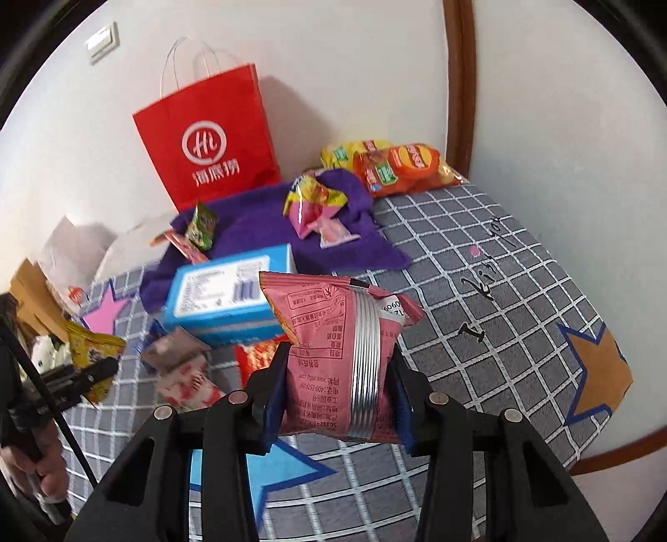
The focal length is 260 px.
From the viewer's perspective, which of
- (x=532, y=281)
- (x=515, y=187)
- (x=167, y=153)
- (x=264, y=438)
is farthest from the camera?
(x=515, y=187)

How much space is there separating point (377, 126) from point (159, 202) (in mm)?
574

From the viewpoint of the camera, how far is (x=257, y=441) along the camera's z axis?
0.206 feet

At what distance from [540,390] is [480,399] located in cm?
7.6

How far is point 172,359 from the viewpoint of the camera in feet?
0.769

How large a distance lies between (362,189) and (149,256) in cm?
43.3

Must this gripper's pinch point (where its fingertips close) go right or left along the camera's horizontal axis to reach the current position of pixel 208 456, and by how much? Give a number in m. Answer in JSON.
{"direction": "left", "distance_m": 0.034}

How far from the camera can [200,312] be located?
0.783 feet

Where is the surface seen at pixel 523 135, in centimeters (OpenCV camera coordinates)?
(39.1, -31.4, 36.9)

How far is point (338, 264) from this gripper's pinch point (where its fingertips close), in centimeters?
20.3

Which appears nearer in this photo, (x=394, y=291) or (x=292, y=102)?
(x=394, y=291)

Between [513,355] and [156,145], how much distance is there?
61.5 centimetres

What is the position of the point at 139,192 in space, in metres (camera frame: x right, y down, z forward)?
(-0.500, -0.229, 0.468)

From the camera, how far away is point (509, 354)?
22.1 cm

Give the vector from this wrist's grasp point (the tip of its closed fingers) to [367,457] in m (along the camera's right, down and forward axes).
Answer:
(0.023, 0.112, 0.054)

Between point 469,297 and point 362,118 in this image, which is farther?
point 362,118

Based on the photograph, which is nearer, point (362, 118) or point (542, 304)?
point (542, 304)

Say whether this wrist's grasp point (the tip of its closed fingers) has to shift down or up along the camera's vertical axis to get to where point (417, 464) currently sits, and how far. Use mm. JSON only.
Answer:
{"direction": "down", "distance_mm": 119}

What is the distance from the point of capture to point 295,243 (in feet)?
1.220

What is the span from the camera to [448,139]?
582 mm

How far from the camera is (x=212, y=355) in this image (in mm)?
265

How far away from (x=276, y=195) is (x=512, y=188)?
526 millimetres

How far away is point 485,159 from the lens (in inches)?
20.75

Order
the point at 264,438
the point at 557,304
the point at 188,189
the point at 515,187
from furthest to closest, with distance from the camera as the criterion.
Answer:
the point at 515,187 → the point at 188,189 → the point at 557,304 → the point at 264,438

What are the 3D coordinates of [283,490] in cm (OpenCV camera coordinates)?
(-4.8, 17.9, 16.6)

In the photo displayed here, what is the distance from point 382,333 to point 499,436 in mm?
59

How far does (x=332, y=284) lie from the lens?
116 millimetres
